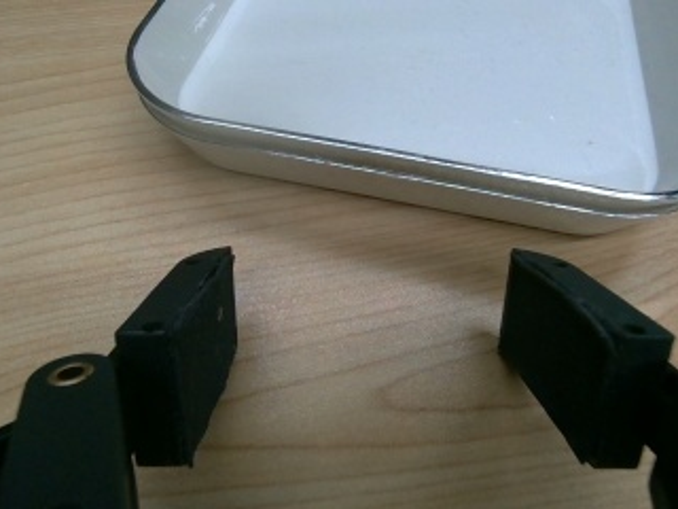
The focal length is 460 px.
Q: Which is the far one, the empty metal tray at x=426, y=168 or the point at x=151, y=412? Tell me briefly.
A: The empty metal tray at x=426, y=168 is further.
Q: Which is the far one, the point at x=333, y=389 or the point at x=399, y=136? Tell me briefly.
A: The point at x=399, y=136 is further.
Q: Which is the far one, the point at x=257, y=389 or the point at x=287, y=196? Tell me briefly.
A: The point at x=287, y=196 is further.
Q: So how far away from us is the point at x=397, y=198 in this picture? Tell me briefly.
A: I'd say 11.9 centimeters.
Q: How far does the point at x=13, y=128 lie from the point of view of this shot? Tell me briefly.
A: The camera is 13.9 centimeters from the point at x=13, y=128.
Q: Kindly provide the distance between the point at x=287, y=196 and the empty metal tray at x=426, y=168. Tell me briefly.
A: That's roughly 4.3 centimeters.
